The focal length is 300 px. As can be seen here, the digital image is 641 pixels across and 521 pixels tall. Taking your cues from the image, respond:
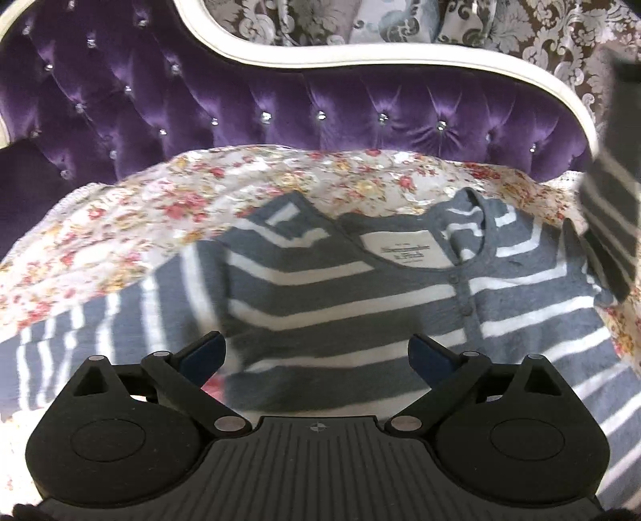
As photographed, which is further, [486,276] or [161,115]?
[161,115]

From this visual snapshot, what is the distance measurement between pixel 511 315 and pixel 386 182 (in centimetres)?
21.2

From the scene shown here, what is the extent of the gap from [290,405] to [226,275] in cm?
11.0

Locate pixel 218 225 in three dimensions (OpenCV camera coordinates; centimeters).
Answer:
(-9.9, -4.1, 28.9)

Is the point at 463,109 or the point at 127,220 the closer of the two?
the point at 127,220

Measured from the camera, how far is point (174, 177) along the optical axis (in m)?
0.374

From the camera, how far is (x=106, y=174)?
17.04 inches

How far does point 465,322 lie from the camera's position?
0.609 feet

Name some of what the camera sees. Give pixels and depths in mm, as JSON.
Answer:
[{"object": "floral cover", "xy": [160, 200], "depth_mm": 335}]

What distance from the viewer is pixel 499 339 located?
174 mm

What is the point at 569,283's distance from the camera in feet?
0.683

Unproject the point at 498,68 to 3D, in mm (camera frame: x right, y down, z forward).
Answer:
(286, -311, 327)

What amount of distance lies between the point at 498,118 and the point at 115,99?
0.649 metres

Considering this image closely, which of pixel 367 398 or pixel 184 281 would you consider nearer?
pixel 367 398

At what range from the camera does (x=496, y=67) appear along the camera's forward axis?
1.075ft

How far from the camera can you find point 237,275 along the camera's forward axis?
0.222 meters

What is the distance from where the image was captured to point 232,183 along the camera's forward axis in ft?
1.161

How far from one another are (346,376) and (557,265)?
238mm
